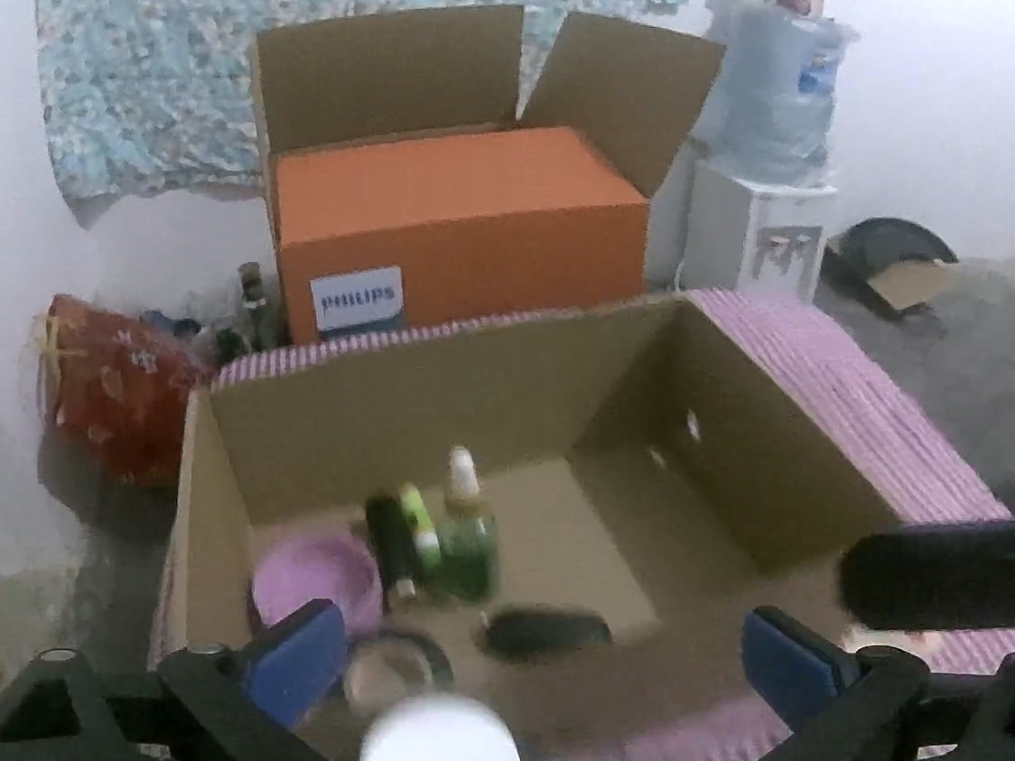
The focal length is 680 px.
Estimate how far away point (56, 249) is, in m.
0.965
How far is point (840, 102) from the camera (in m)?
1.462
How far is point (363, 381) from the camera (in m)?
0.367
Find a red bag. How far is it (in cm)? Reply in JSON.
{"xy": [123, 377], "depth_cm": 85.2}
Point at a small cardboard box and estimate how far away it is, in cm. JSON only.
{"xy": [414, 202], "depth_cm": 67.3}
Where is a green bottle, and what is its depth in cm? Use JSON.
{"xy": [469, 533], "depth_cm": 32.2}
